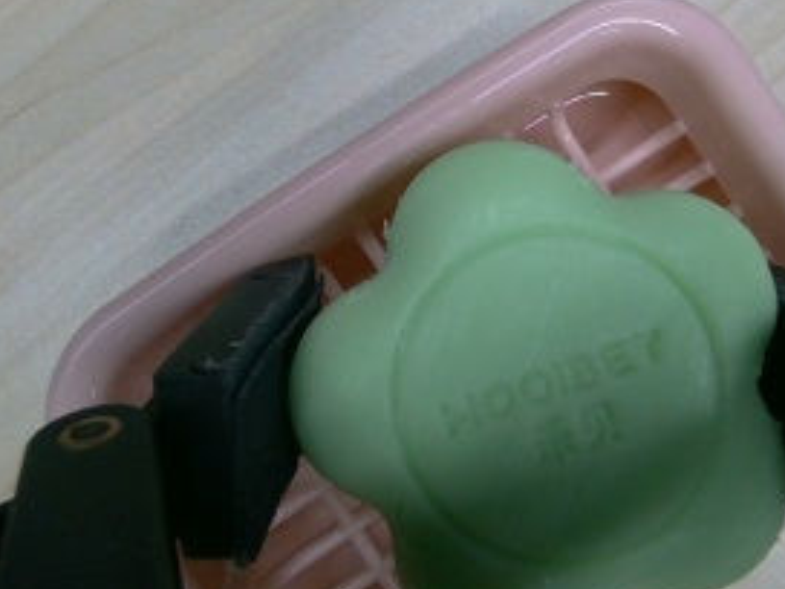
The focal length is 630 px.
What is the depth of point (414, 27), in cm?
12.6
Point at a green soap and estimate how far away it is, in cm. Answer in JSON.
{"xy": [526, 405], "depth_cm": 7.1}
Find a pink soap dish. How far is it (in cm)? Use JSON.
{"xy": [627, 85], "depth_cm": 11.8}
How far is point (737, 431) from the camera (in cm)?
7.5
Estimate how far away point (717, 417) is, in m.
0.074
